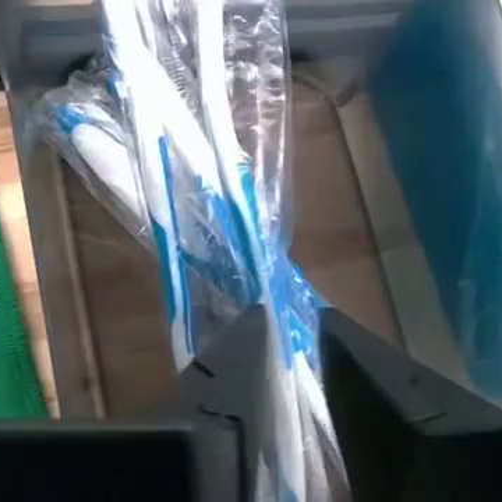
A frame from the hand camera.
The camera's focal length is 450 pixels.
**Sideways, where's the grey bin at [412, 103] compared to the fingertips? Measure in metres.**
The lateral move that lines the hand up with the grey bin at [412, 103] is 0.056 metres right.

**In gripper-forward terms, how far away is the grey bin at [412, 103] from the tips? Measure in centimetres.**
The approach depth from the fingertips to the grey bin at [412, 103] is about 9.9 centimetres.

